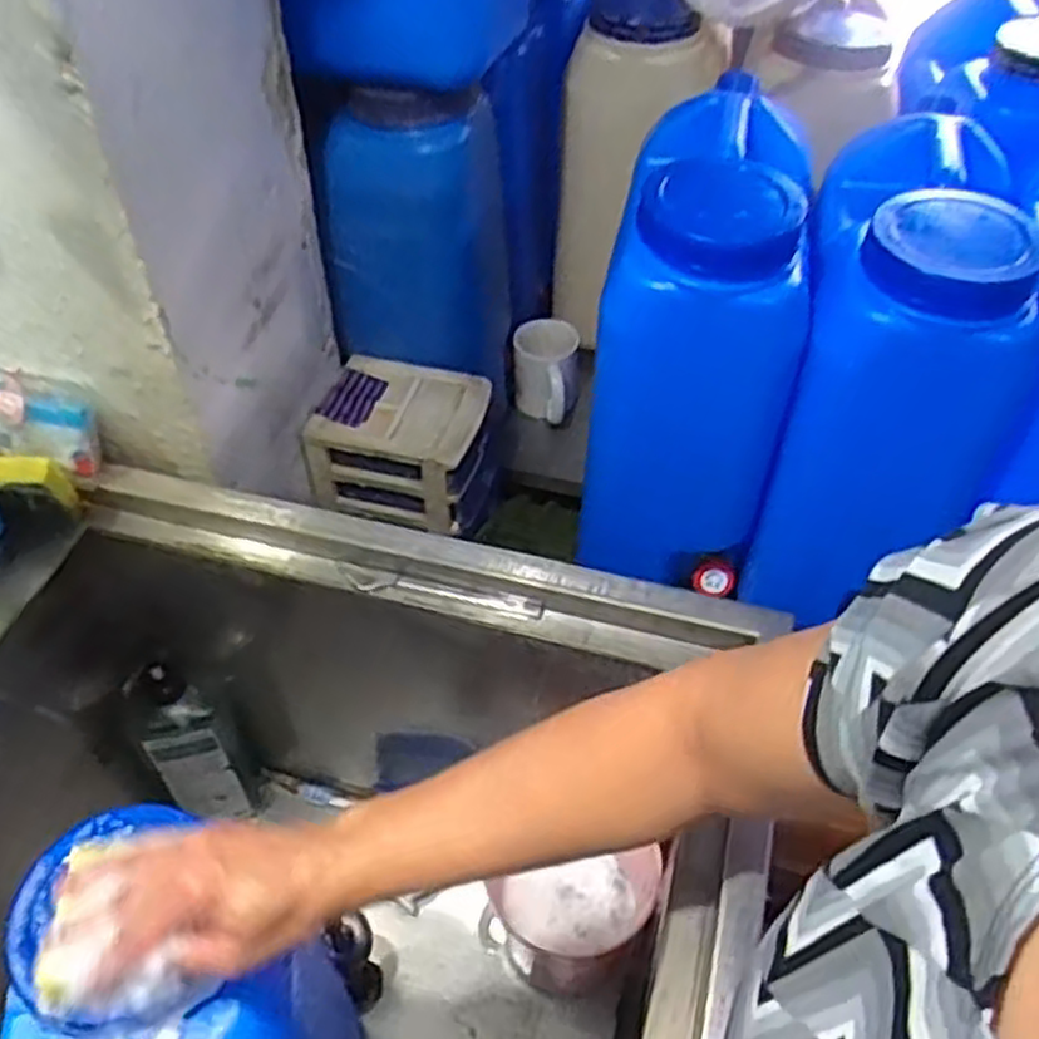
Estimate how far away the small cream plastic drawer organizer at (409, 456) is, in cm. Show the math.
Opposite edges: (302, 445), (488, 445)
Physical size ~ 19.9 cm
Size in the image = 488 - 302 = 186 px
Focal length ~ 930 px
Distance = focal length * physical size / size in the image = 930 * 19.9 / 186 = 99.5 cm
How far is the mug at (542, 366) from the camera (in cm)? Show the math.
Opposite edges: (549, 318), (549, 425)
Physical size ~ 13.1 cm
Size in the image = 425 - 318 = 107 px
Distance = focal length * physical size / size in the image = 930 * 13.1 / 107 = 113.9 cm
